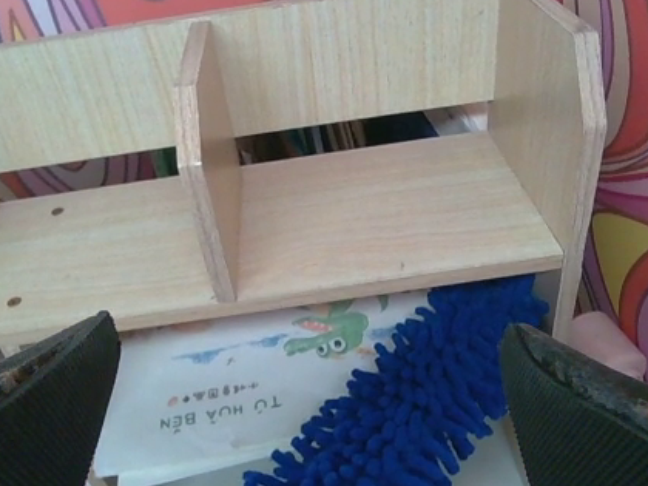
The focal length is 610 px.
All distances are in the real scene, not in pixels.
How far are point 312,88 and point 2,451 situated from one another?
1.127 ft

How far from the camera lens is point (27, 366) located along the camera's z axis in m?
0.105

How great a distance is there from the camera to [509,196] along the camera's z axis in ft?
1.246

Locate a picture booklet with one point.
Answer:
(241, 401)

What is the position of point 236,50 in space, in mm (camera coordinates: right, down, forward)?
(-55, -121, 386)

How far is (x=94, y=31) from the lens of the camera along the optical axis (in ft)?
1.242

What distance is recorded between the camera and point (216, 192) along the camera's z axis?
31.5 centimetres

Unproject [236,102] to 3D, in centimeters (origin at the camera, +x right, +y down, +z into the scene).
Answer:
(-5.8, -9.3, 40.6)

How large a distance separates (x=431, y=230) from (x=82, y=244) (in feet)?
0.733

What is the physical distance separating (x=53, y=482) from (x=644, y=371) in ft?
1.691

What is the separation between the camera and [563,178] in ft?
1.049

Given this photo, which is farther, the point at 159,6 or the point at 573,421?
the point at 159,6

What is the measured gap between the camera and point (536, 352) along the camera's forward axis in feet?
0.420

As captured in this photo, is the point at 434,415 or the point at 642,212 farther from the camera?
the point at 642,212

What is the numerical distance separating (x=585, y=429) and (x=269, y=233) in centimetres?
28.7

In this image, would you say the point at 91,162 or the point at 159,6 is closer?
the point at 159,6

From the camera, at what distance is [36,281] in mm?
370

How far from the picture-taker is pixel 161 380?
44.3 centimetres
